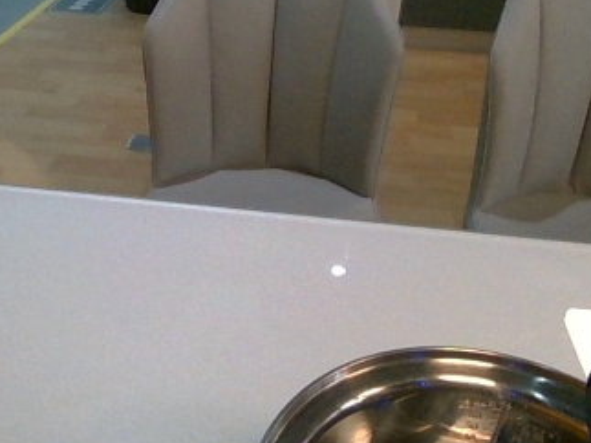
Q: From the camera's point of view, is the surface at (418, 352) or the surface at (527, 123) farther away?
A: The surface at (527, 123)
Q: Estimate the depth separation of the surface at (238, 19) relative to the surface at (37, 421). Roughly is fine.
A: Roughly 0.9 metres
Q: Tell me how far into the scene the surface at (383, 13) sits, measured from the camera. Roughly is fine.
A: Roughly 1.3 metres
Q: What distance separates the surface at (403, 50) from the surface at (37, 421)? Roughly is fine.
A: Roughly 1.0 metres
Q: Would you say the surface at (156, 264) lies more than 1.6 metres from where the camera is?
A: No
